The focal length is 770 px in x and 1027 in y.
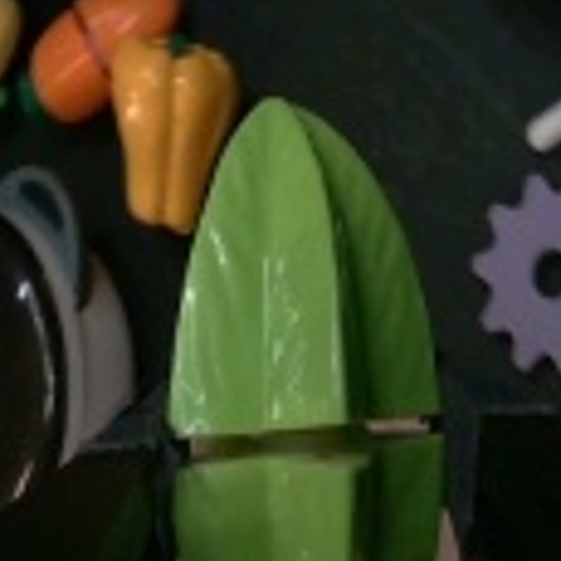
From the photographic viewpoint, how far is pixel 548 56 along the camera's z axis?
0.912 feet

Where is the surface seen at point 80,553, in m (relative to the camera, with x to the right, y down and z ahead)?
(-0.023, 0.024, 0.087)

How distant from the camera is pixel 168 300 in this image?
1.117 ft

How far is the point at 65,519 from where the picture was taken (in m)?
0.094

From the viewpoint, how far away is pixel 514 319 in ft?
0.895

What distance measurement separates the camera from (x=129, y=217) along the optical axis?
1.159 feet

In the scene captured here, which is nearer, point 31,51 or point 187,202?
point 187,202

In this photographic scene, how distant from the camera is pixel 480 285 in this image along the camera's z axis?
284 mm

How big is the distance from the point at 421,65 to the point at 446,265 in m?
0.059

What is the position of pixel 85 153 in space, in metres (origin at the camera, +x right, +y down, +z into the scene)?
(-0.093, -0.045, 0.366)

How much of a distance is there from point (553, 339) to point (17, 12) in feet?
0.889

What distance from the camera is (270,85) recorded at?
0.326 m

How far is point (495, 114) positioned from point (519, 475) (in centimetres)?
20.1

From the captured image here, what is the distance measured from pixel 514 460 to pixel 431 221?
7.69 inches

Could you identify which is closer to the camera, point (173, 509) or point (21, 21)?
point (173, 509)

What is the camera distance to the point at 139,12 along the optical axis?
33.2 centimetres

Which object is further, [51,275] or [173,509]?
[51,275]

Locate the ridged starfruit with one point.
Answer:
(304, 402)
